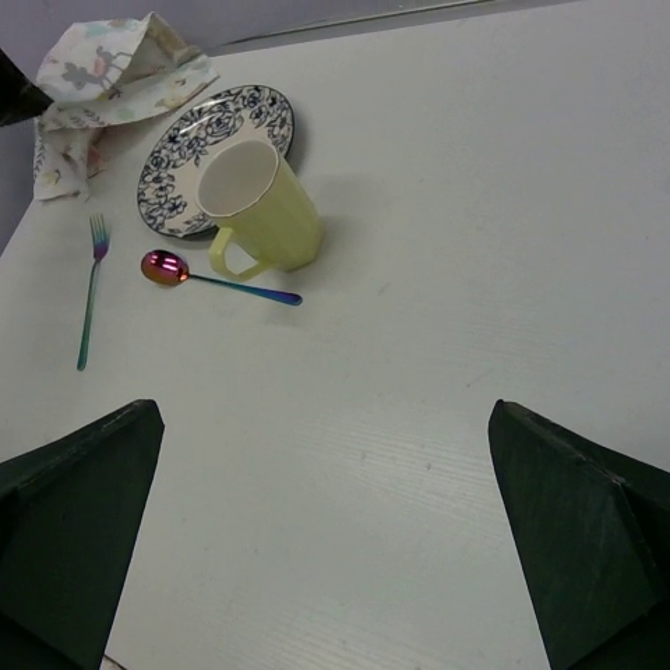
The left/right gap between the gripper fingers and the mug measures 5 cm left.
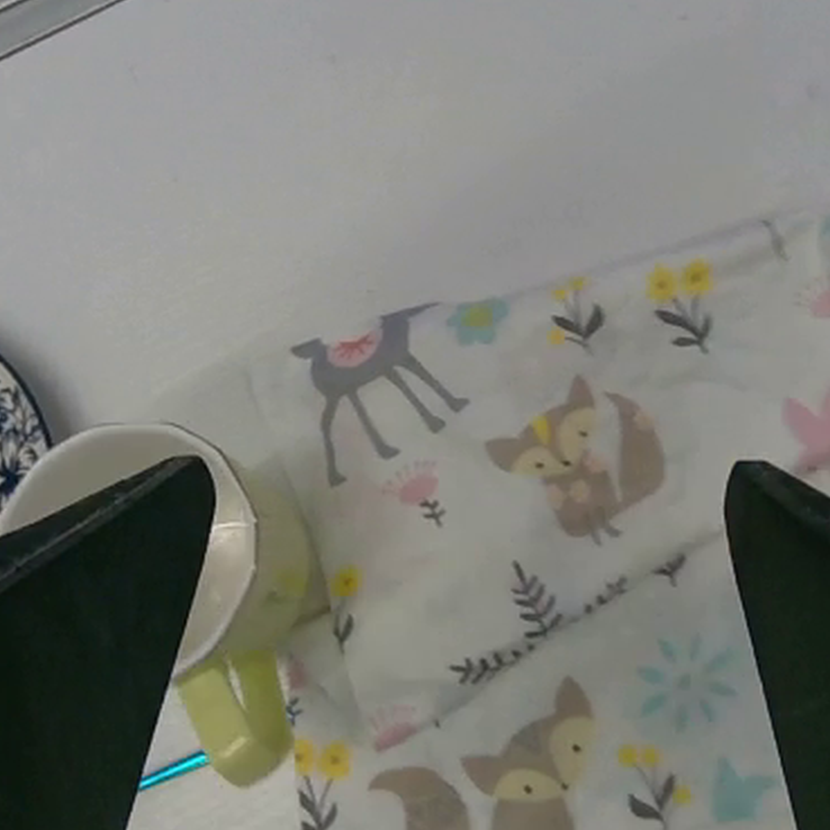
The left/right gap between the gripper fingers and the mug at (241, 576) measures 7 cm left.
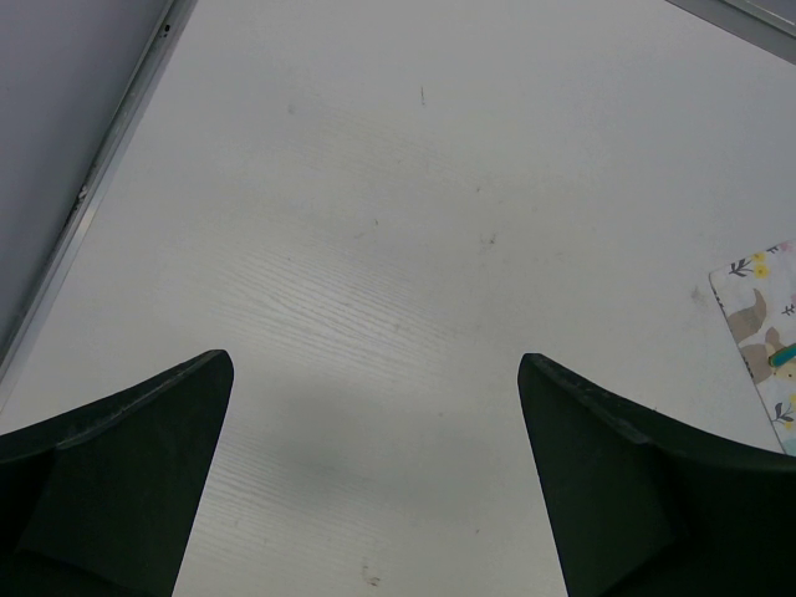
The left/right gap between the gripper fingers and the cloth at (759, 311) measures 33 cm right.
